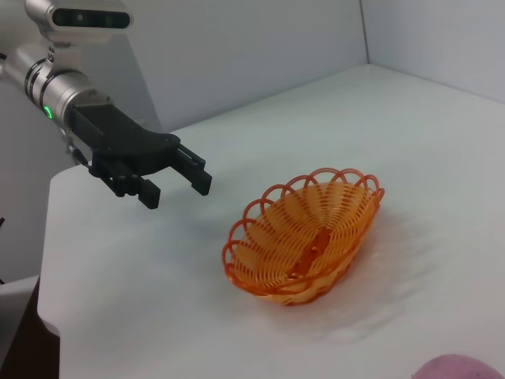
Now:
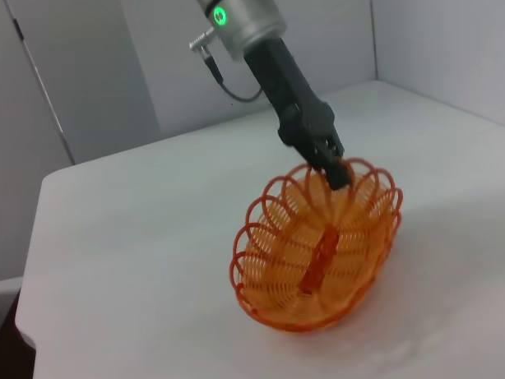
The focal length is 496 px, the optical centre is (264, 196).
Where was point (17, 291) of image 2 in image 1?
[33, 287]
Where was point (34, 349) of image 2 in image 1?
[58, 336]
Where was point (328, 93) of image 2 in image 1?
[319, 79]
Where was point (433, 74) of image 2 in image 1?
[424, 56]
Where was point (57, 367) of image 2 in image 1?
[79, 348]
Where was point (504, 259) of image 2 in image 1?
[494, 226]
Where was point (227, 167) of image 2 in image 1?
[228, 156]
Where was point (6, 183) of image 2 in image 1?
[14, 185]
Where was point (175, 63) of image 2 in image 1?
[173, 59]
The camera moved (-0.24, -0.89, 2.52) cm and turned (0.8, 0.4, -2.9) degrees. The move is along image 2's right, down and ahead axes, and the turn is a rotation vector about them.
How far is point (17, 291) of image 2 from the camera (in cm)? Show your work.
In image 1: (33, 287)
Lens distortion: small
Without the rotation = (33, 287) rotated by (-0.8, -0.4, 2.9) degrees = (24, 283)
Parallax in y = 283 − 291 = -8 px, too small to triangulate
Depth ≈ 87.2 cm
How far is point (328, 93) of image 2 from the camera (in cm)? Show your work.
In image 1: (319, 79)
Lens distortion: small
Without the rotation = (319, 79) rotated by (-0.8, -0.4, 2.9) degrees = (321, 89)
Parallax in x = 321 − 328 = -7 px, too small to triangulate
Depth ≈ 90.1 cm
